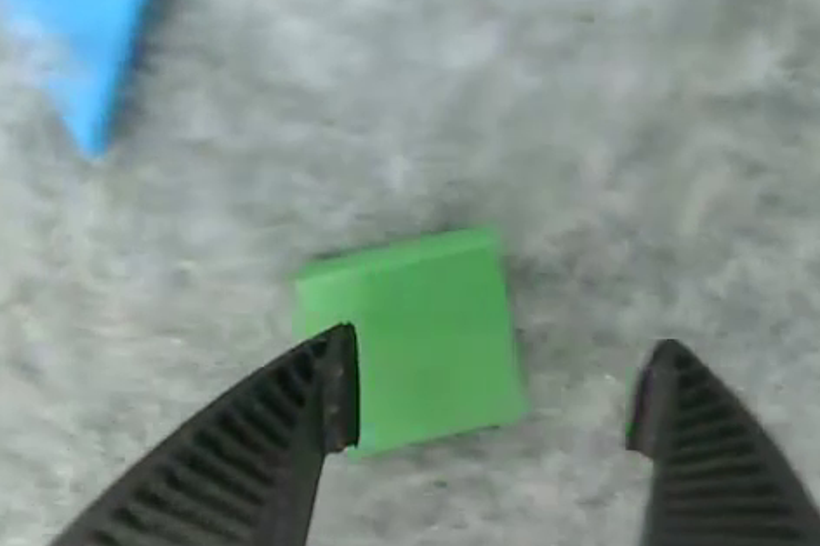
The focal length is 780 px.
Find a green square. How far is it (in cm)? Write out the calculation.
Position in the image: (412, 334)
Edges: (386, 247), (430, 438)
Size in pixels = sqrt((430 - 386)^2 + (438 - 247)^2) = 196 px
Actual size ≈ 3.6 cm
Depth = focal length * actual size / size in pixels = 780 * 3.6 / 196 = 14.3 cm
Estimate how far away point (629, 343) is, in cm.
15.2
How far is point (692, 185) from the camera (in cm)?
14.6
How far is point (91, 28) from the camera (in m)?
0.119
